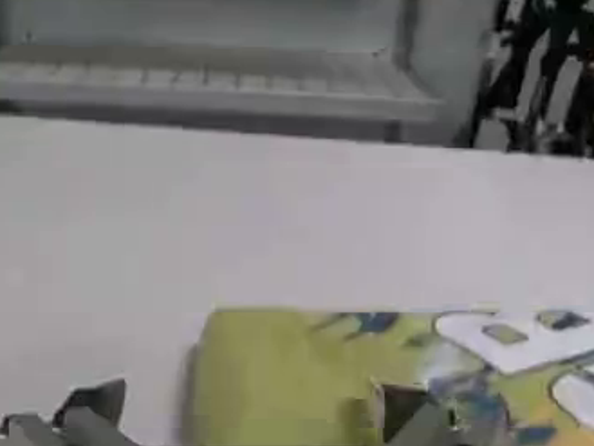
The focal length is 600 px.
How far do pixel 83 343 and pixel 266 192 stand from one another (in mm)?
235

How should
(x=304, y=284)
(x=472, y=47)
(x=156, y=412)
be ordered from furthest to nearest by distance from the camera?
(x=472, y=47), (x=304, y=284), (x=156, y=412)

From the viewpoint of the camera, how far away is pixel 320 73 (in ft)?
4.02

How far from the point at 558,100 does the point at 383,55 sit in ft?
1.28

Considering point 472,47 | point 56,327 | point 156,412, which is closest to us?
point 156,412

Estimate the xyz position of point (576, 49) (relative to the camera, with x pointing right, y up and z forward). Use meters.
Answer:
(0.492, 0.307, 1.153)

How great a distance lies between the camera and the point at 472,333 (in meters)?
0.33

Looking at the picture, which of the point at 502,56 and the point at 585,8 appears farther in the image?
the point at 502,56

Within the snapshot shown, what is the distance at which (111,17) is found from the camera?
131.4cm

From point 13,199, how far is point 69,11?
102.4cm

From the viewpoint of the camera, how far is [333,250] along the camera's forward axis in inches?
16.42

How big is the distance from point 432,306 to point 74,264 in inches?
8.68

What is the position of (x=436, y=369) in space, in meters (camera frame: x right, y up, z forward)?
(0.067, -0.072, 0.301)

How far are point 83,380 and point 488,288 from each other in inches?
10.11

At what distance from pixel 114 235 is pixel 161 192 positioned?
0.270 feet

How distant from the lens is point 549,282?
0.41 m

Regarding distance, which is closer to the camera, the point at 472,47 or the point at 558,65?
the point at 472,47

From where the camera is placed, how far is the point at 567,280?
417 millimetres

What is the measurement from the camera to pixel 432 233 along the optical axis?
0.46 m

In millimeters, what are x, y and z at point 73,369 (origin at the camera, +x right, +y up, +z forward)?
(-108, -71, 273)

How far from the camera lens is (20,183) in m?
0.46

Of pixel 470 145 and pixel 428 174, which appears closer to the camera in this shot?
pixel 428 174

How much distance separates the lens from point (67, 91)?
100.5 cm
